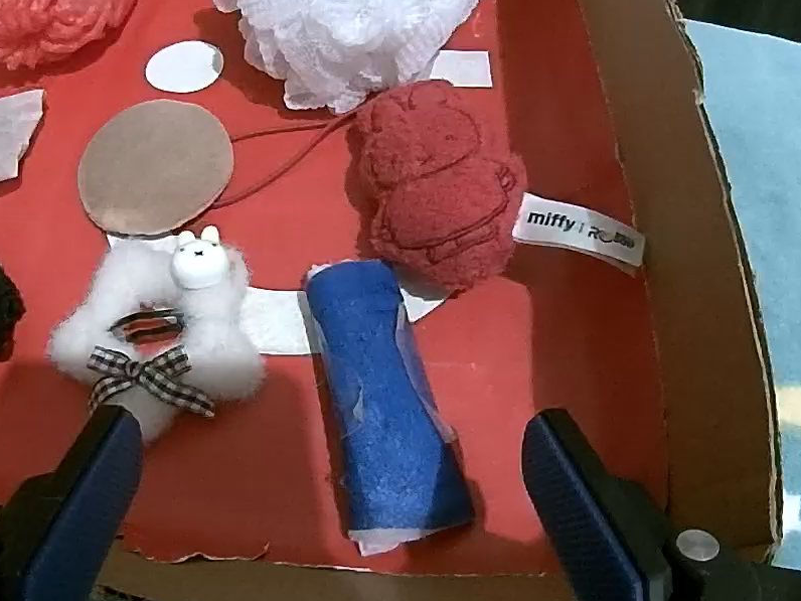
What's the depth to the dark red plush at 447,186?
Answer:
15.9 centimeters
To pick up the dark red plush at 447,186, how wide is it across?
Answer:
4.4 centimeters
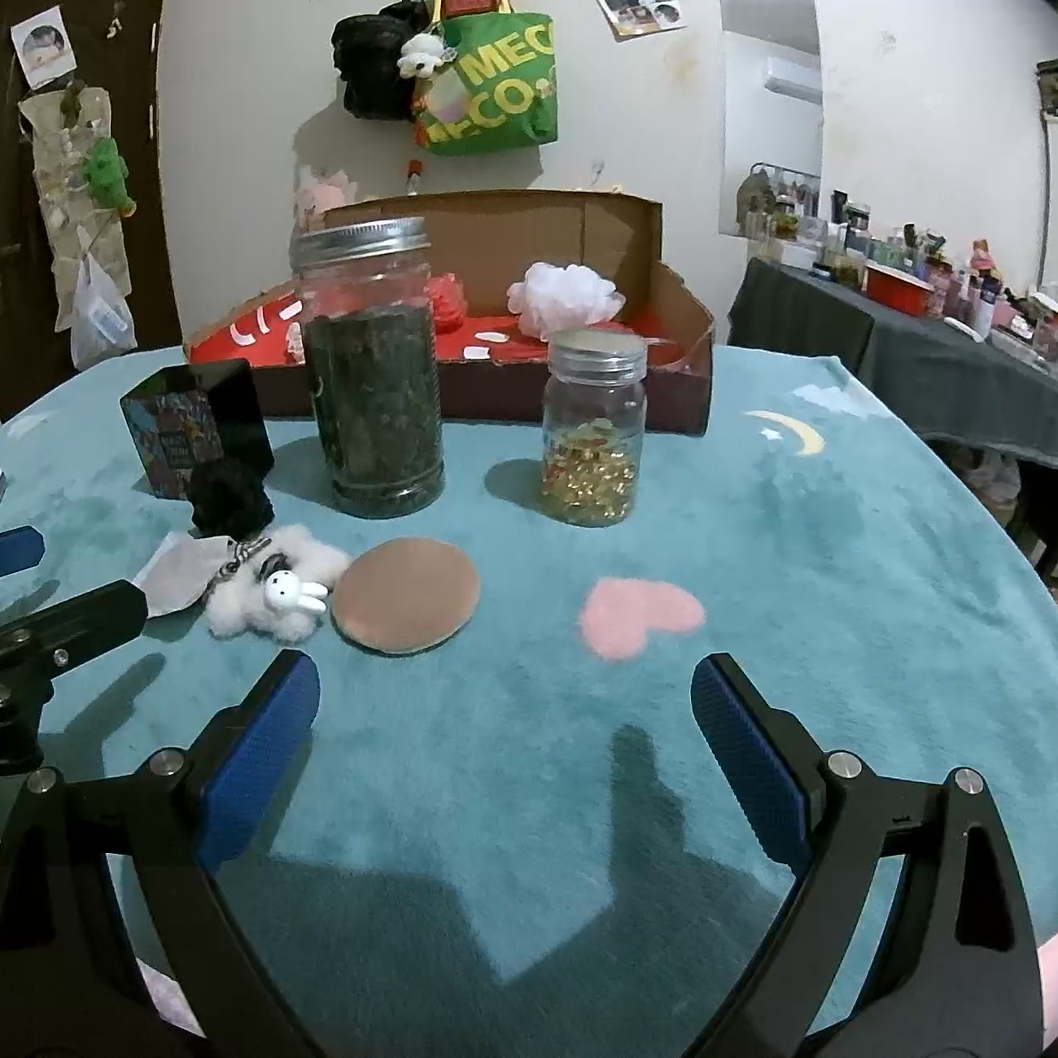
What's the depth to the cardboard box at 486,237?
Answer:
45.8 centimeters
To pick up the tan round sponge, how wide is it across?
Answer:
5.4 centimeters
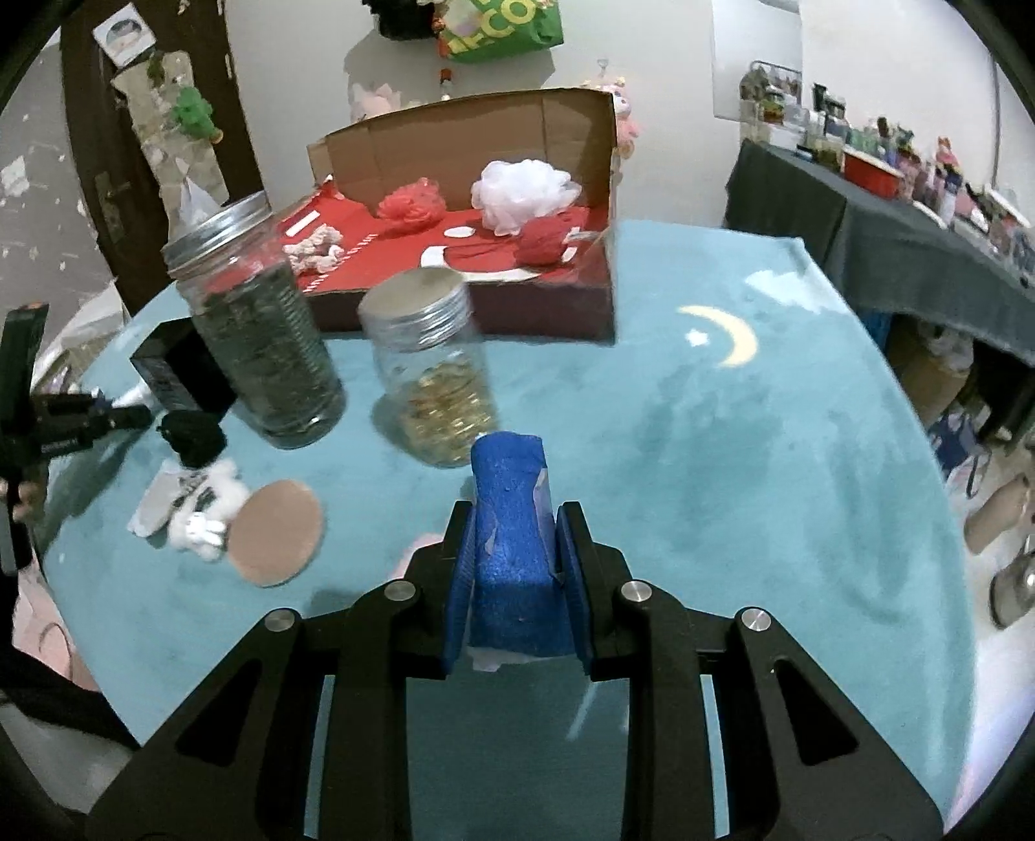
What's the depth to the blue roll?
Answer:
9.3 centimeters
To pick up the small jar at 429,354, how wide is it across?
Answer:
4.1 centimeters
